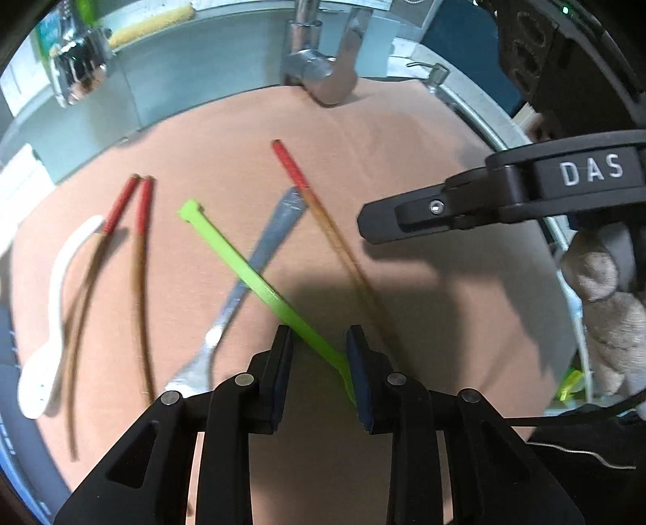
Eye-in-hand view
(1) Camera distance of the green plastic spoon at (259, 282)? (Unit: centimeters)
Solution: Around 13.0 cm
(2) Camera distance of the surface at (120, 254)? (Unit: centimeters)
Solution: Around 12.1 cm
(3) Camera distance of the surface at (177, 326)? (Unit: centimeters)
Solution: Around 11.6 cm
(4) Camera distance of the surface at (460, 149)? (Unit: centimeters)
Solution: Around 20.6 cm
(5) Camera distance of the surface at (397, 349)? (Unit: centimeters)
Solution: Around 13.1 cm
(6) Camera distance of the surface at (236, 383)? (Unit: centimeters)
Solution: Around 7.4 cm
